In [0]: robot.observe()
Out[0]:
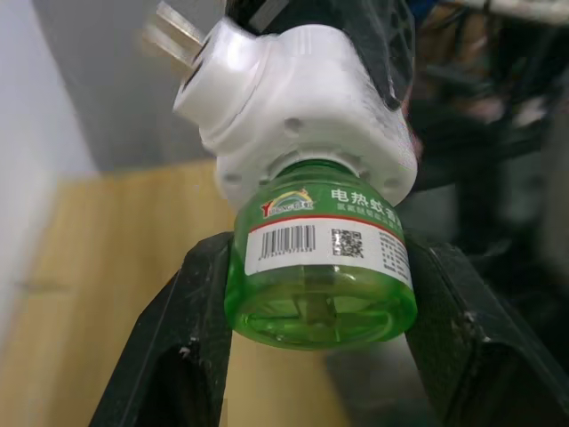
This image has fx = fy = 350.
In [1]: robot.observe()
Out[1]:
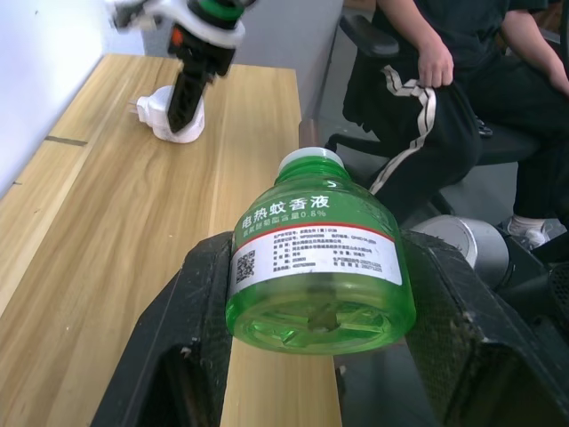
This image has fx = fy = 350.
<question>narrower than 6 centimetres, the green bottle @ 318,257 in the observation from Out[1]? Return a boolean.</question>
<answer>true</answer>
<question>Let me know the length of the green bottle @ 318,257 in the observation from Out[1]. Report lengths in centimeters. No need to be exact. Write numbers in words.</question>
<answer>six centimetres</answer>
